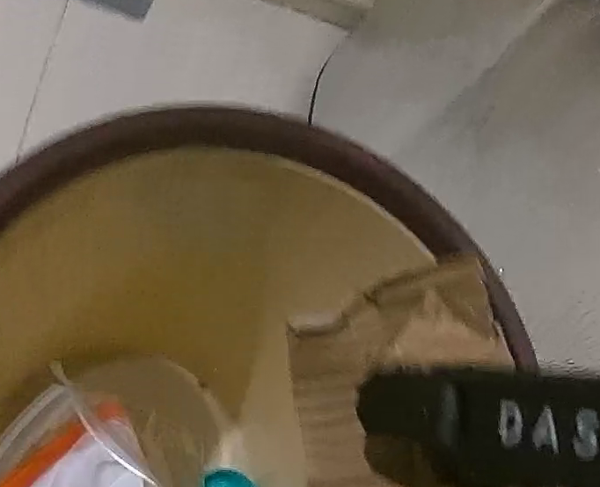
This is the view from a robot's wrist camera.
Identify the one closer to the camera: the point at column 26, row 111 or the point at column 595, row 169.
=> the point at column 595, row 169
How far apart are the point at column 237, row 227 and the point at column 320, row 108 in real space, point to point? Use centimetres.
=> 62.2 centimeters
Along the viewing direction, how far away is the point at column 93, row 173? Use centimetres.
=> 22.3 centimeters
